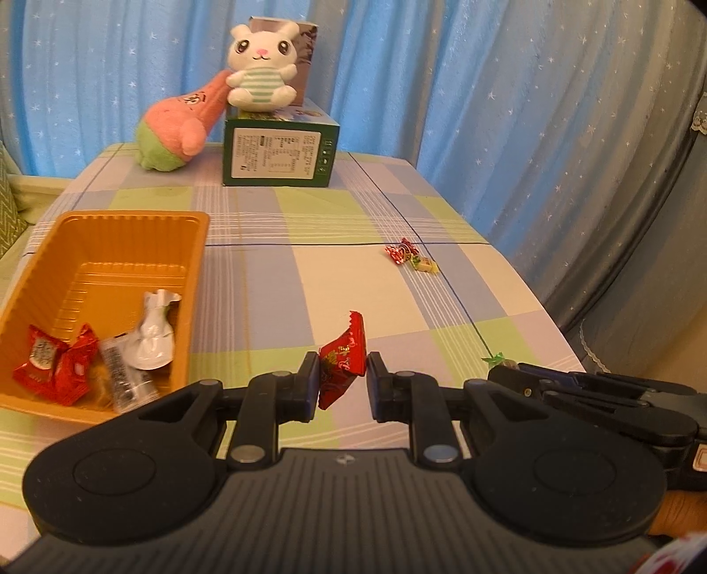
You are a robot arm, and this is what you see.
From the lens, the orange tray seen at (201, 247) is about 0.32 meters away.
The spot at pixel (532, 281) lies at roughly 1.18 meters from the camera.
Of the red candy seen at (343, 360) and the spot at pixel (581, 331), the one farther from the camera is the spot at pixel (581, 331).
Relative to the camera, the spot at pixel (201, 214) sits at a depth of 0.37 meters.
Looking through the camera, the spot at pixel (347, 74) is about 0.76 meters away.
